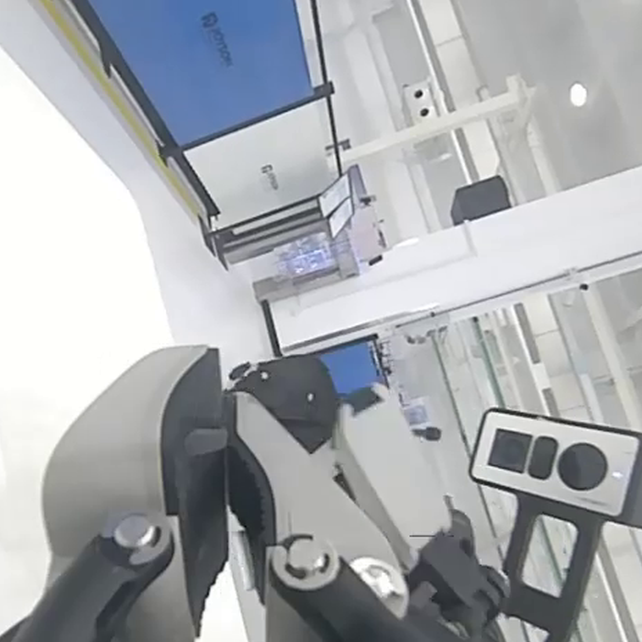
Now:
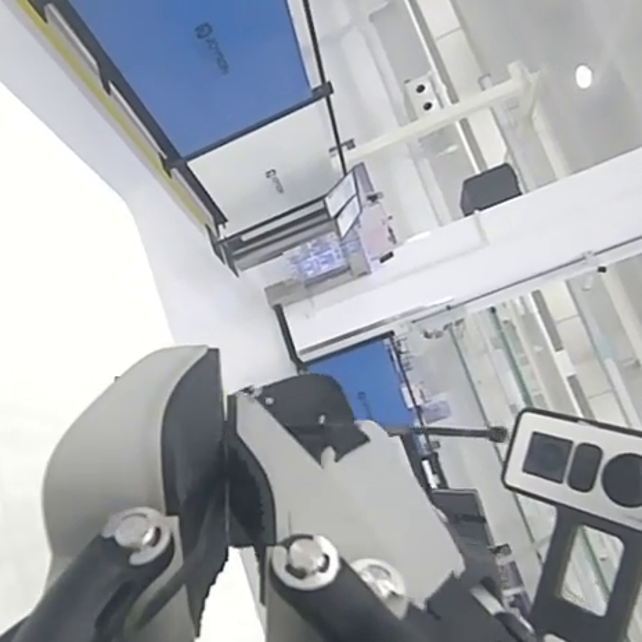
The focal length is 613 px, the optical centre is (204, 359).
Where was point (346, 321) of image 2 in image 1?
[331, 321]
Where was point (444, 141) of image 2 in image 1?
[439, 149]
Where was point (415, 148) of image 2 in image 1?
[410, 154]
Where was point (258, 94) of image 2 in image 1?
[258, 88]
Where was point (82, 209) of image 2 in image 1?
[87, 196]
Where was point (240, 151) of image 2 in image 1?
[237, 144]
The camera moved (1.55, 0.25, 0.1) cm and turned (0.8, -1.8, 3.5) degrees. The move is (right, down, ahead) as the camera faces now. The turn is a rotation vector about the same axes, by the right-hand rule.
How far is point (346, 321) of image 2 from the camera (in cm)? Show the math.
Match in image 1: (331, 321)
Lens distortion: small
Without the rotation = (331, 321) rotated by (-0.8, 1.8, -3.5) degrees = (349, 321)
Disparity in x = 349 − 346 = 3 px, too small to triangulate
Depth by eye ≈ 353.6 cm
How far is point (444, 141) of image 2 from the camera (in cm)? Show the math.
Match in image 1: (439, 149)
Lens distortion: small
Without the rotation = (439, 149) rotated by (-0.8, 1.8, -3.5) degrees = (447, 141)
Disparity in x = 447 − 444 = 3 px, too small to triangulate
Depth by eye ≈ 435.9 cm
